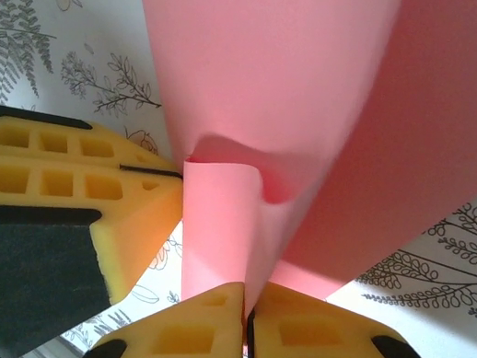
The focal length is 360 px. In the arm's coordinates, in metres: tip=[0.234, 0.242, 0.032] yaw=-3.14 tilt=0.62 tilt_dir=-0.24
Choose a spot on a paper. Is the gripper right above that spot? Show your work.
Paper: at (332, 78)
Spot straight below the gripper: (280, 264)
Offset right in the picture ≈ 0.011 m
Offset up in the picture ≈ 0.054 m
Picture right, in the arm's axes = (cos(yaw), sin(yaw)) = (cos(-3.14), sin(-3.14)) = (-1.000, -0.002)
Picture up, in the arm's axes = (-sin(yaw), cos(yaw)) = (0.002, -1.000)
Move = offset right × picture right + offset up × picture up = 0.011 × (-1.000, -0.002) + 0.054 × (0.002, -1.000) = (-0.011, -0.054) m
Target = tip + move = (0.234, 0.242) + (-0.011, -0.054) = (0.223, 0.188) m
Distance to move = √((-0.011)² + (-0.054)²) = 0.055 m
Lined up (within 0.02 m)? 0.055 ≥ 0.02, so no
